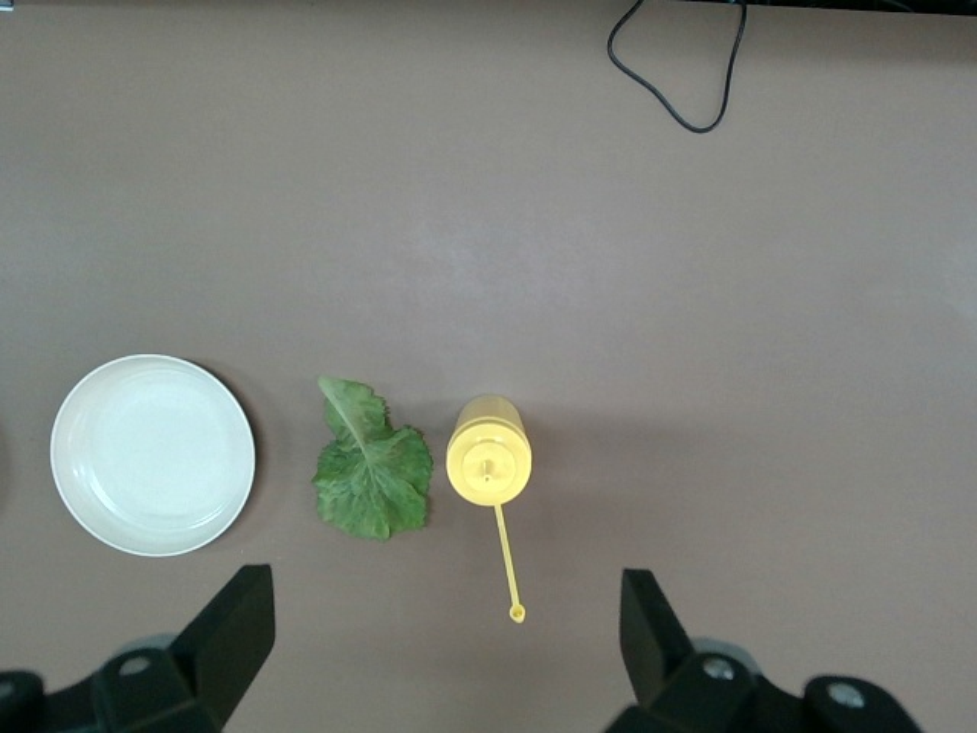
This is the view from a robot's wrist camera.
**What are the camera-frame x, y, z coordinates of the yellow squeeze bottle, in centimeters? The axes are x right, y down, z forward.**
[-0.1, 6.1, 41.1]

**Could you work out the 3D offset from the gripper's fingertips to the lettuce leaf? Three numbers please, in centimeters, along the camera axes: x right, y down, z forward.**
[-10.6, 4.8, 40.9]

